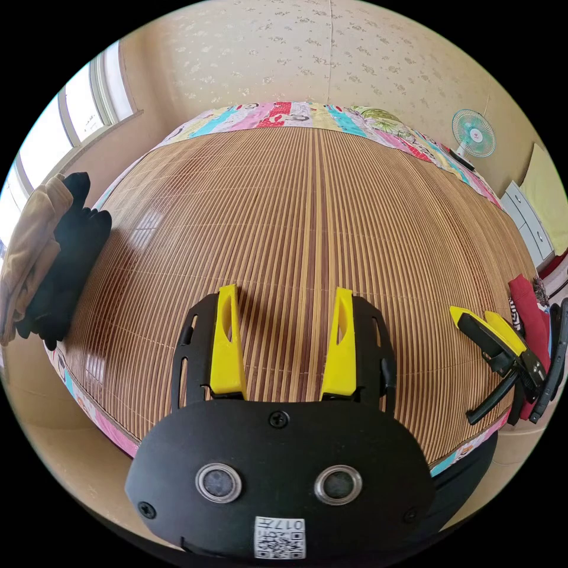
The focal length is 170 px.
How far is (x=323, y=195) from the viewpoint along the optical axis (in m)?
0.26

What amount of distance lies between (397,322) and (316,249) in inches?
5.46

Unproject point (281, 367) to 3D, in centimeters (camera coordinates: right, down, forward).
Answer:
(-0.5, 7.6, 15.5)

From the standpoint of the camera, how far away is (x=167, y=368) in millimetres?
154

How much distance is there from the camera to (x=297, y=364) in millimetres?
156

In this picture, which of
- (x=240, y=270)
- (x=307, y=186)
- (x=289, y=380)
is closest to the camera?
(x=289, y=380)

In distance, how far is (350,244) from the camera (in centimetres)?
21.7

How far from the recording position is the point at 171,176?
31.1 centimetres

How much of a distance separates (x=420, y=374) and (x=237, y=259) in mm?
273

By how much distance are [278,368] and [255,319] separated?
0.06 m

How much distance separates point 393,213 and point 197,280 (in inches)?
13.42

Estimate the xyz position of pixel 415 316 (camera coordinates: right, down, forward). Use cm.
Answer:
(16.6, 3.4, 17.5)

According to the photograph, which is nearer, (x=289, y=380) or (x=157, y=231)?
(x=289, y=380)

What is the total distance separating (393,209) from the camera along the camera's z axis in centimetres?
25.5

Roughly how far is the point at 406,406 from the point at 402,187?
1.415ft

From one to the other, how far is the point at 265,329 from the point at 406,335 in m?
0.17

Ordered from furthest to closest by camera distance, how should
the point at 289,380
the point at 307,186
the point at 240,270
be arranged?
the point at 307,186, the point at 240,270, the point at 289,380

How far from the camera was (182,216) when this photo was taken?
247mm

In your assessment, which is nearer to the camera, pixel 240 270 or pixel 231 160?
pixel 240 270

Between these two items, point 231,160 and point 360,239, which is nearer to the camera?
point 360,239

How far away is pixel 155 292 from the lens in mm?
191

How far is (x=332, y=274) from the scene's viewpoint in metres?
0.20

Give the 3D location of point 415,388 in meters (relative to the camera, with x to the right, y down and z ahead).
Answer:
(0.150, 0.115, 0.140)
